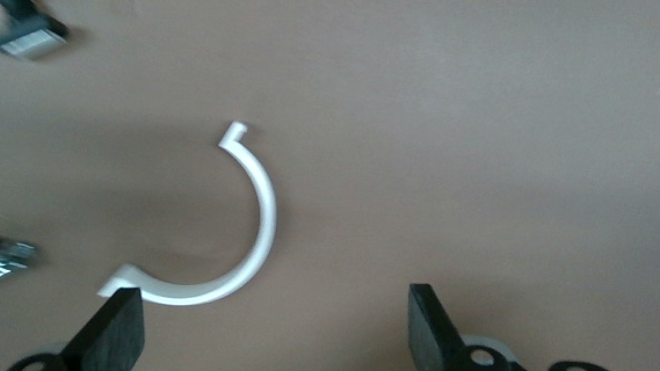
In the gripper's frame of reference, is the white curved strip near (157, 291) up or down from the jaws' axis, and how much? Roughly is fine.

Move the gripper 0.11 m down.

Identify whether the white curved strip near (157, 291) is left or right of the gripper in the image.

Confirmed: left.

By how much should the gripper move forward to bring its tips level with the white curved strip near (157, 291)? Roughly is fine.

Around 0.23 m forward.

